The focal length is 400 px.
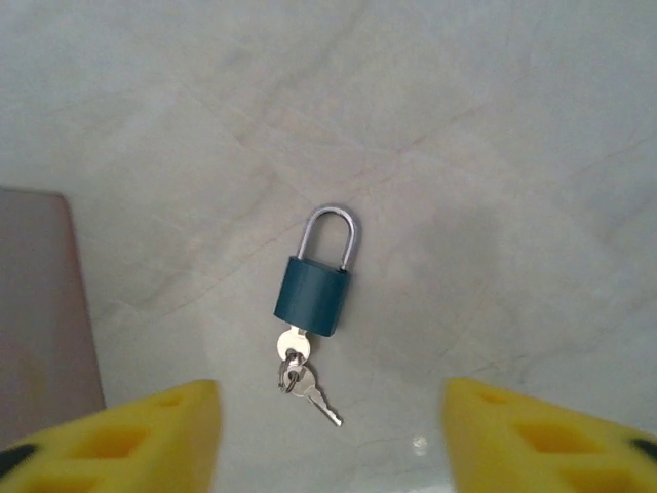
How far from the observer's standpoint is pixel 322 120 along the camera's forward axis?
158 millimetres

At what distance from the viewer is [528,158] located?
13.7 cm

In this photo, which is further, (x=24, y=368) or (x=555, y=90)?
(x=24, y=368)

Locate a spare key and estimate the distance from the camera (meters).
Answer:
(318, 401), 0.161 meters

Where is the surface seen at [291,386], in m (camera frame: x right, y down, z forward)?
(-0.013, 0.056, 0.162)

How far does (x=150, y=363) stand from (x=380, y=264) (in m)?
0.12

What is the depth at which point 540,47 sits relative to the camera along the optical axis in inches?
5.33

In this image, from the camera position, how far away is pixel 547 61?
0.14 meters

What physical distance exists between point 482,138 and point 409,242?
45mm

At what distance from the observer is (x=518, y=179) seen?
138 millimetres

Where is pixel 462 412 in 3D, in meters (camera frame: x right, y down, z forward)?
(0.028, 0.033, 0.081)

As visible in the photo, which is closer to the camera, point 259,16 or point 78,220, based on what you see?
point 259,16

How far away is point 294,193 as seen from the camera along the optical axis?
163 millimetres

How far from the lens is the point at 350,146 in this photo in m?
0.15

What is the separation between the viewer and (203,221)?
0.17 meters

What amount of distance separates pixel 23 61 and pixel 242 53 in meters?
0.12

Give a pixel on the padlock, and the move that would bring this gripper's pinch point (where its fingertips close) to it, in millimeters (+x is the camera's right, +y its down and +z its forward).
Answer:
(312, 296), offset (-6, -17, 56)

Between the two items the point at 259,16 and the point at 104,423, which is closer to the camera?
the point at 104,423

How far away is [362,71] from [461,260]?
0.08m
